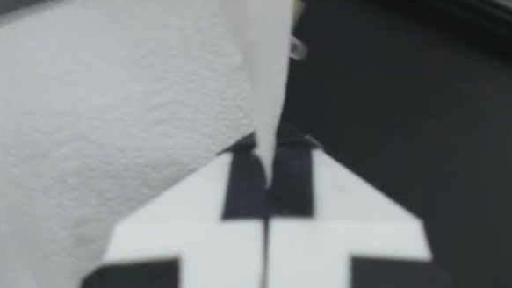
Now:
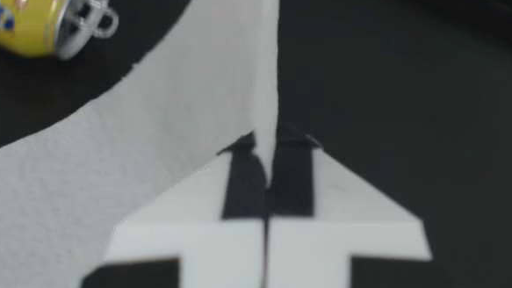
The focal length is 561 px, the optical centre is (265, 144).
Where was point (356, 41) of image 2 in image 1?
[466, 76]
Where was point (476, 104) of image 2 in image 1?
out of view
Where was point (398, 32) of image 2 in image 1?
[494, 71]
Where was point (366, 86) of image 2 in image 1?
[481, 108]
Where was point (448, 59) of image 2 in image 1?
out of view
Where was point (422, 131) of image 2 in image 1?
out of view
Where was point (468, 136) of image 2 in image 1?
out of view
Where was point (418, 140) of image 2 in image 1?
out of view
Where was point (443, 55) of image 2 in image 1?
out of view
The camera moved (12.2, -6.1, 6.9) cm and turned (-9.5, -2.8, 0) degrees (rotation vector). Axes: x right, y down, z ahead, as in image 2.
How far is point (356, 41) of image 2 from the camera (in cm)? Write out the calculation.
Match in image 1: (466, 76)
Lens distortion: small
With the camera's turn undone = (466, 76) rotated by (9.5, 2.8, 0) degrees = (505, -24)
Disparity in x = 505 − 356 = 149 px
Pixels from centre = 505 − 265 = 240 px
Depth = (focal length × move right − pixels from centre × move ahead) ÷ disparity = (561 × 12.2 − 240 × 6.9) ÷ 149 = (6844.2 − 1656) ÷ 149 = 5188.2 ÷ 149 = 34.8 cm
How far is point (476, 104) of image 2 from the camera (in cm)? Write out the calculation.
Match in image 1: out of view, so can't triangulate
Depth ≈ 34.4 cm
